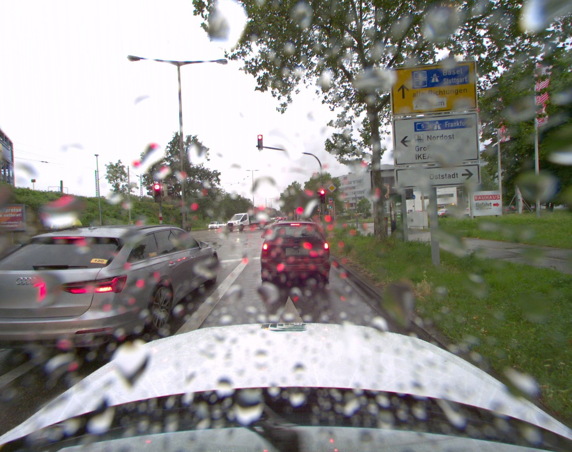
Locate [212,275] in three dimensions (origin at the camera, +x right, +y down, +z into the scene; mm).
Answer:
(-1685, 1115, 6329)

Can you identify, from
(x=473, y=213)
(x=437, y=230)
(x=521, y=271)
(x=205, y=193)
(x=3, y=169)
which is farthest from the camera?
(x=3, y=169)

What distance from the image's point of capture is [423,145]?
6.75m

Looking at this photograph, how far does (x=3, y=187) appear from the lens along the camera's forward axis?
98.0ft

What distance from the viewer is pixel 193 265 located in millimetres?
5180

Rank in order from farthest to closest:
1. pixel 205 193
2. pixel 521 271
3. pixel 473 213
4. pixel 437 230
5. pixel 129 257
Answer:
1. pixel 205 193
2. pixel 473 213
3. pixel 437 230
4. pixel 521 271
5. pixel 129 257

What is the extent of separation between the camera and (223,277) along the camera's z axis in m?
7.05

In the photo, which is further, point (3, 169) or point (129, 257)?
point (3, 169)

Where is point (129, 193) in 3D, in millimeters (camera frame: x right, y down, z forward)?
(-23127, -4675, 40422)

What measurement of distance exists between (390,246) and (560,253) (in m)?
4.82

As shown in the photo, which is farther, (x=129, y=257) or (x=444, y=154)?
(x=444, y=154)

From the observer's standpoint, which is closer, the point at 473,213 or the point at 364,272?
the point at 364,272

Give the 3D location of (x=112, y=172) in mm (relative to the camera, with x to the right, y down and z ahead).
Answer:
(-28339, -8626, 44500)

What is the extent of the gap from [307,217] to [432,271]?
10.3 ft

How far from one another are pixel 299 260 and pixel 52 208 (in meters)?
38.3

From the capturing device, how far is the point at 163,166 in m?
60.8

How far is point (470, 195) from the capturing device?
23.1 m

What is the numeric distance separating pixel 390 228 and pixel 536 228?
10894 mm

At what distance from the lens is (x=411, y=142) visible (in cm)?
678

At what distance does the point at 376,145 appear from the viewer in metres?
6.98

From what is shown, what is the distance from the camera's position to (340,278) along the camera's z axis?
734cm

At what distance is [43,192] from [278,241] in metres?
44.7

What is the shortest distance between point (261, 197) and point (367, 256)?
4129 mm
